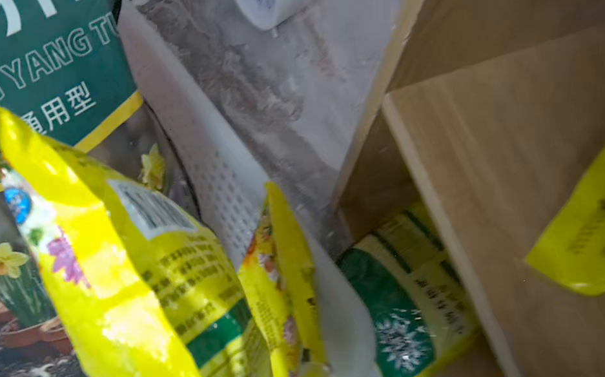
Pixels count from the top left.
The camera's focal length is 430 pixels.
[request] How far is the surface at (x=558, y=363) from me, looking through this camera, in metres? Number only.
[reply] 0.194
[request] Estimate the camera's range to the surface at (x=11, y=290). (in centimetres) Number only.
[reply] 20.3
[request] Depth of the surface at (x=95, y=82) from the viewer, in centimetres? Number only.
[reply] 19.2
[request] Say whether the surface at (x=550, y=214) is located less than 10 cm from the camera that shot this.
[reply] No
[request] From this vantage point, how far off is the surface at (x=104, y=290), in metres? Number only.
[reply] 0.064
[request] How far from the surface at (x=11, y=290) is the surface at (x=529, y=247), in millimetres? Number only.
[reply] 253
